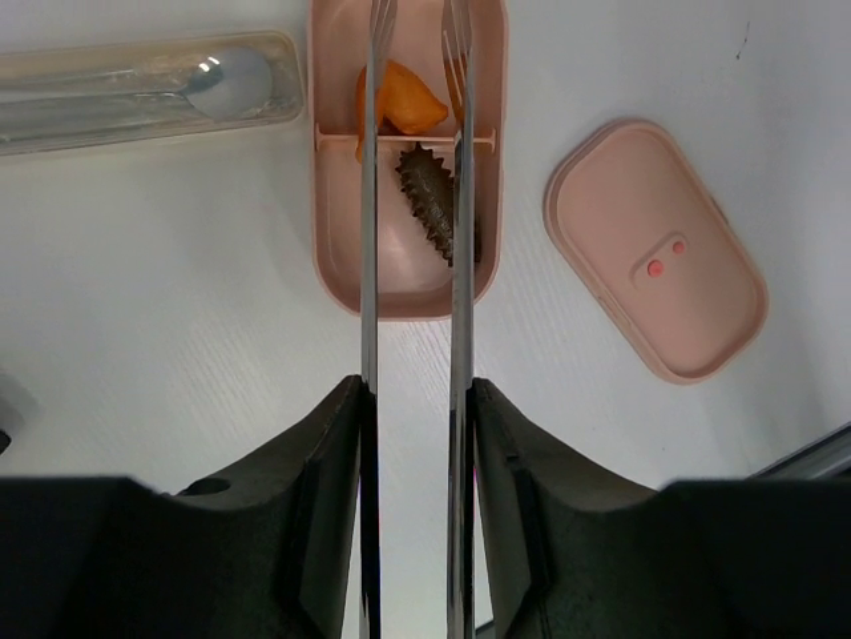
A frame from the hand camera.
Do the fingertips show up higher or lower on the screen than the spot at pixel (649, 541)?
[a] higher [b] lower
a
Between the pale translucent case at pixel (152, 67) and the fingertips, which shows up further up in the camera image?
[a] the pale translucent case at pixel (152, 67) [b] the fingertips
a
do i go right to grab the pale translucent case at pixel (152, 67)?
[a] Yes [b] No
b
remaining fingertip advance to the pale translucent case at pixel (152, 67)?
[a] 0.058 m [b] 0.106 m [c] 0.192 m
c
